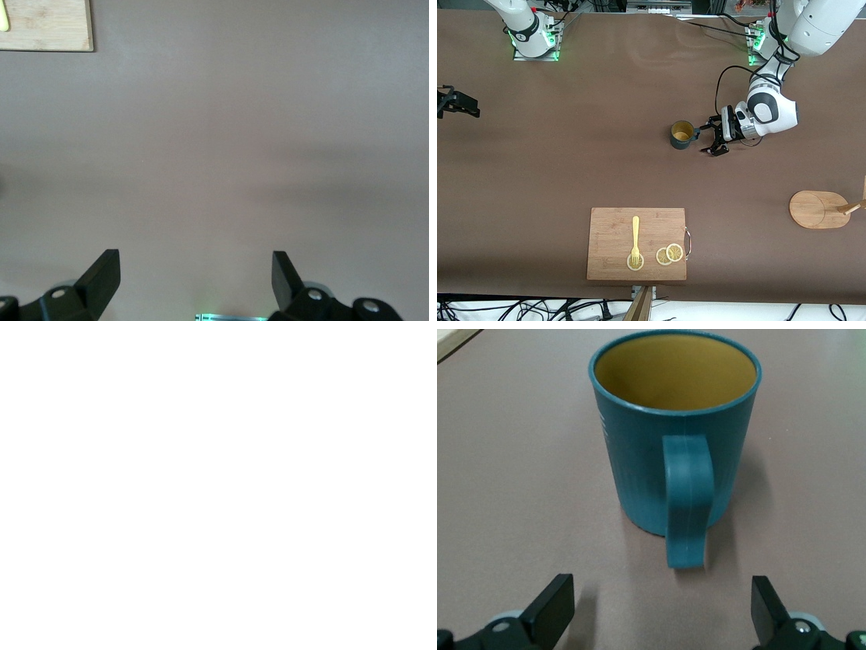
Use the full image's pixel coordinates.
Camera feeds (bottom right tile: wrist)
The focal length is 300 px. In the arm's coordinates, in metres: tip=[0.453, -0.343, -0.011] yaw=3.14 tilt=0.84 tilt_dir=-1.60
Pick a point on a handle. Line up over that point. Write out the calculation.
Handle: pixel (688, 498)
Spot straight below the gripper: (664, 581)
Error right in the image ≈ 0.012 m
Error up in the image ≈ 0.003 m
Image right, in the arm's axes = (cos(yaw), sin(yaw)) = (cos(3.14), sin(3.14)) = (-1.000, 0.002)
Image up, in the arm's axes = (-sin(yaw), cos(yaw)) = (-0.002, -1.000)
Move = error right * image right + error up * image up = 0.012 * (-1.000, 0.002) + 0.003 * (-0.002, -1.000) = (-0.012, -0.003) m
New position = tip + move = (0.453, -0.343) + (-0.012, -0.003) = (0.441, -0.346) m
Length of the move = sqrt((-0.012)^2 + (-0.003)^2) = 0.012 m
Lined up already (within 0.02 m)? 0.012 < 0.02, so yes
